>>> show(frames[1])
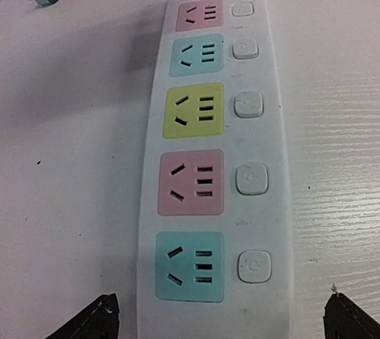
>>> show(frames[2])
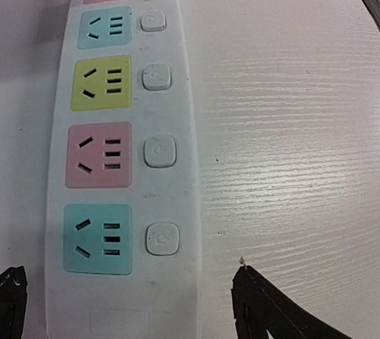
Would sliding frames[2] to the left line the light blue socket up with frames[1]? no
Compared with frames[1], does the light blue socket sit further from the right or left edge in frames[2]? right
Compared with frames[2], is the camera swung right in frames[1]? no
